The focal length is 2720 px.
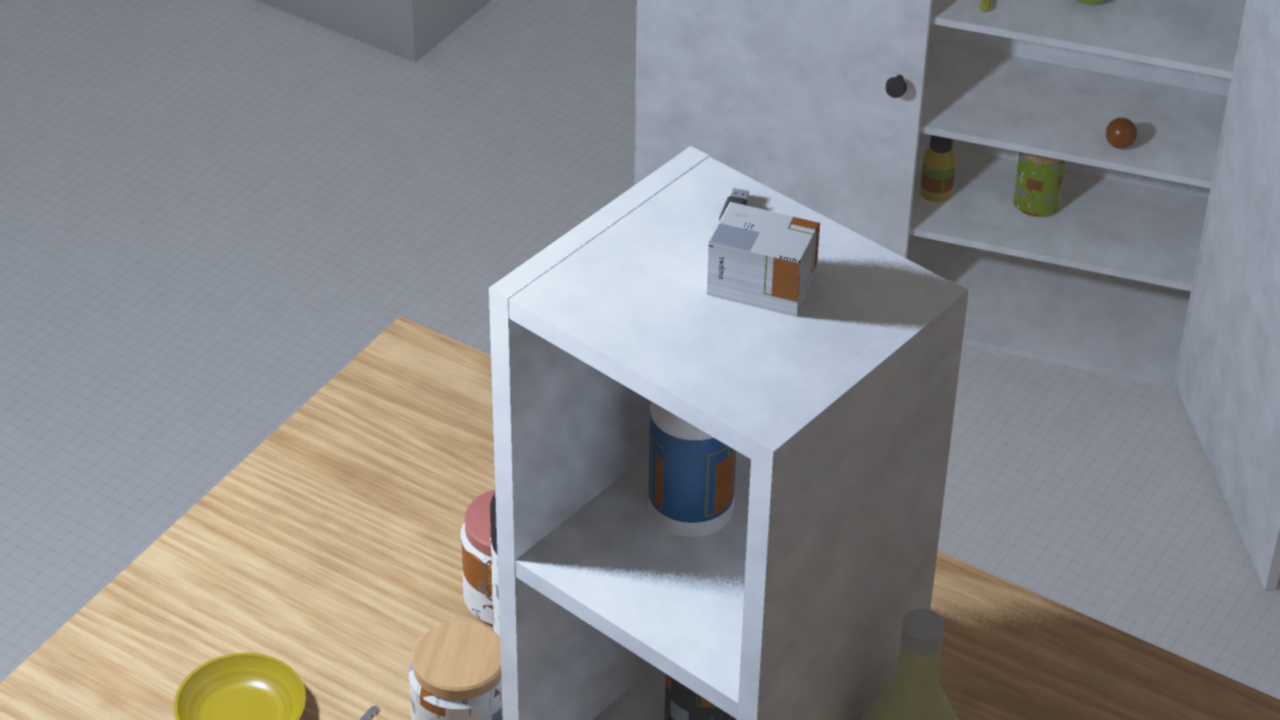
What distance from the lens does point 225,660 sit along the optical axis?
2283mm

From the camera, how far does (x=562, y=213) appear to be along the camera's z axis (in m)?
3.87

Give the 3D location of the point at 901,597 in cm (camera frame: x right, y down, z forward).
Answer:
(19.5, 17.7, 202.2)

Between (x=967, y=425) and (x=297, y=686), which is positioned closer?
(x=297, y=686)

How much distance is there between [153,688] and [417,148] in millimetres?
1800

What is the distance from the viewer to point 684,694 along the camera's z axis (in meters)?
2.17

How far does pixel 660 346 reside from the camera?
1.82 metres

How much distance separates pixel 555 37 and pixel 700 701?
7.178 feet

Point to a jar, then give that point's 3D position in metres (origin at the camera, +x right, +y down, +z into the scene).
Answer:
(456, 673), at (-0.146, 0.249, 2.160)

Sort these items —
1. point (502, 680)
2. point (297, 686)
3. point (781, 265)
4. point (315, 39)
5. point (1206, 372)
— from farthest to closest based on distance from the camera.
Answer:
1. point (315, 39)
2. point (1206, 372)
3. point (297, 686)
4. point (502, 680)
5. point (781, 265)

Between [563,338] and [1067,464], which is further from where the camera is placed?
[1067,464]

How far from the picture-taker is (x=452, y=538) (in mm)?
2423

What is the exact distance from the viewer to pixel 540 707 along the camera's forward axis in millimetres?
2161

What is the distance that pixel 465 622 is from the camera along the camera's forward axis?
2.20 metres

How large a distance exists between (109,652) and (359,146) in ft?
5.79

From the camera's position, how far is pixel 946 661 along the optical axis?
2319 millimetres

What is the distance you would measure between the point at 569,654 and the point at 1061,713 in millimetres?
430

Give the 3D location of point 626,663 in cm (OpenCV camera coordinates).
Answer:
(-1.1, 25.1, 224.5)
